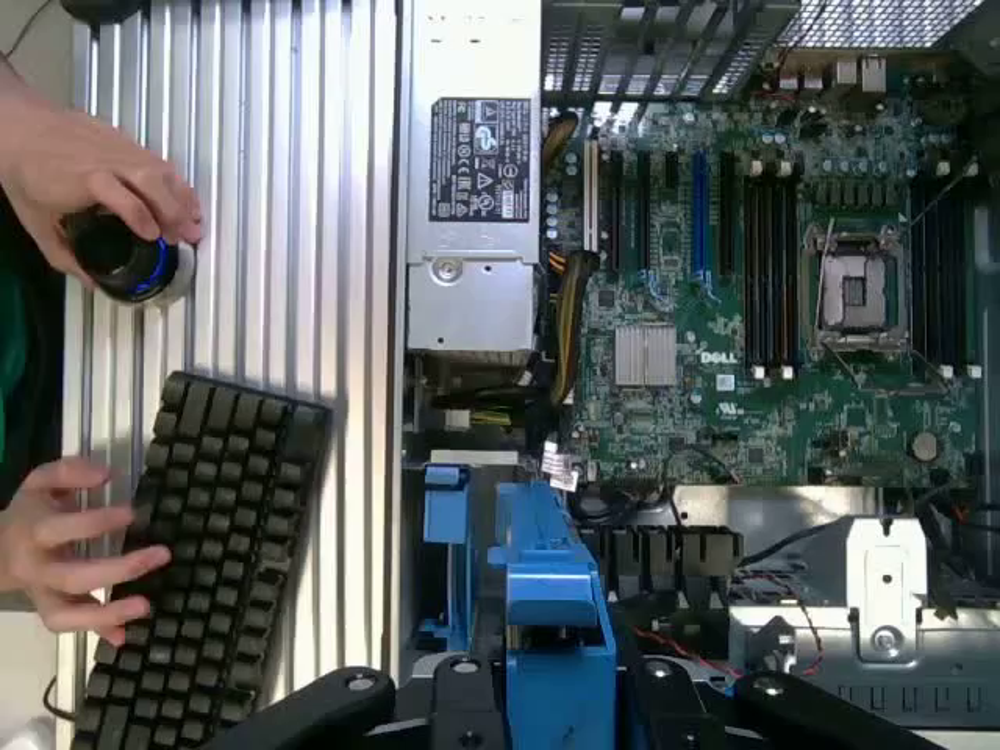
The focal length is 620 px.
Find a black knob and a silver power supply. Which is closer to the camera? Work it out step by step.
Black knob: pixel (135, 260), depth ≈ 43.1 cm
Silver power supply: pixel (467, 235), depth ≈ 30.6 cm
Comparison: 30.6 < 43.1
Closer to the camera: silver power supply
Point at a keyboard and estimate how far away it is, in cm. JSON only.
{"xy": [210, 547], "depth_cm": 43.3}
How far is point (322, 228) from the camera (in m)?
0.482
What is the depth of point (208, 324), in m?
0.477
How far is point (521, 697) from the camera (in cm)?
10.0
